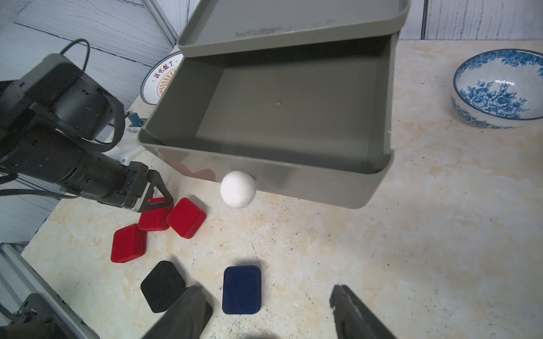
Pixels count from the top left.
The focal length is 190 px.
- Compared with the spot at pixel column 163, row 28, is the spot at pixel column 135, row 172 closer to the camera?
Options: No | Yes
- Yes
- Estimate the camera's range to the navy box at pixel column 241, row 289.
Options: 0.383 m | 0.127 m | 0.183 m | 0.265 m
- 0.265 m
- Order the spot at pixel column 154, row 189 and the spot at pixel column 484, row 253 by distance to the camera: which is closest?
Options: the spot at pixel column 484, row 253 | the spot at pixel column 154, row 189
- the spot at pixel column 484, row 253
